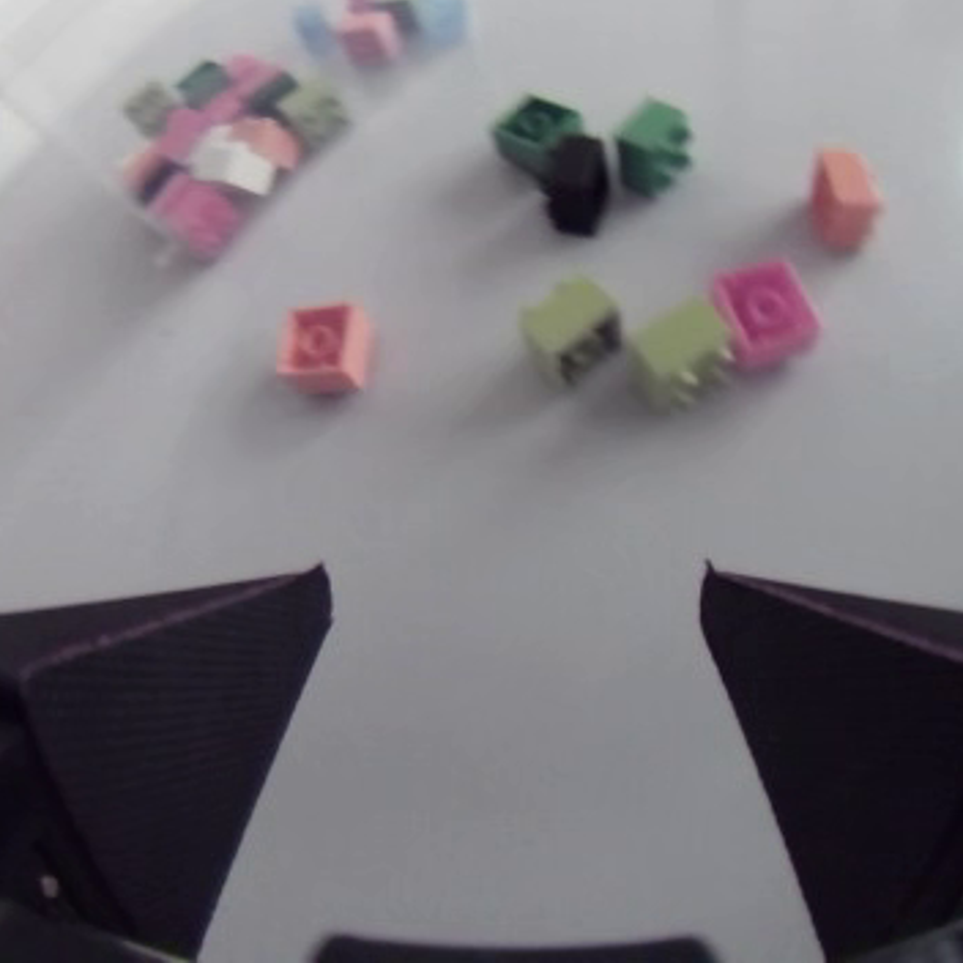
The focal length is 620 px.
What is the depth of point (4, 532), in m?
0.276
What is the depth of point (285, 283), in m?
0.289
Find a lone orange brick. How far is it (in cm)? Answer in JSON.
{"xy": [324, 348], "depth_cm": 24.3}
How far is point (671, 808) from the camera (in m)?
0.171
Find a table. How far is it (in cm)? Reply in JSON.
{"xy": [488, 444], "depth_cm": 23.4}
